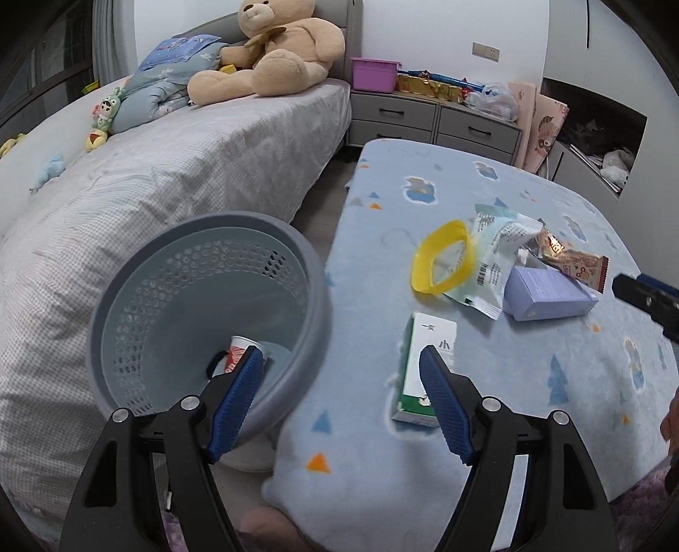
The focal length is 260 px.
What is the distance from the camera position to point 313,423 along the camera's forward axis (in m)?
0.168

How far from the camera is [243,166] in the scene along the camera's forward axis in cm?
50.7

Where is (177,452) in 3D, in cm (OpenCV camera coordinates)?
(-4.4, 4.4, 5.0)

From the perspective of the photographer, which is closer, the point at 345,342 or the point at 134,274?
the point at 345,342

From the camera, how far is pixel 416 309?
232 millimetres

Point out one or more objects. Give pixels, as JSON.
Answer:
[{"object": "carton", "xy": [429, 340]}, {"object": "red-white paper cup", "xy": [238, 346]}]

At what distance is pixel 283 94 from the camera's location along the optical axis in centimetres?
71.9

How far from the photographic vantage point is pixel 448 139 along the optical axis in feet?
3.714

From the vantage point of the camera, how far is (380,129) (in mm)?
1190

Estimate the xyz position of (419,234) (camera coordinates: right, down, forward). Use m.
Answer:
(0.095, -0.067, 0.301)

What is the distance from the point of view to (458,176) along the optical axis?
1.372 feet

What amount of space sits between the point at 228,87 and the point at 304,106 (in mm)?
393

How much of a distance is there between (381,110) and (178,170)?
115.2cm

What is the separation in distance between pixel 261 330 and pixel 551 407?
43.1 centimetres

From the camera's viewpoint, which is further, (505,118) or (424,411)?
(505,118)

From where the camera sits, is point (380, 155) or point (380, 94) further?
point (380, 94)

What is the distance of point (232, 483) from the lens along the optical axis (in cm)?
43.5

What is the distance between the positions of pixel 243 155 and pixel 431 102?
1.054 metres
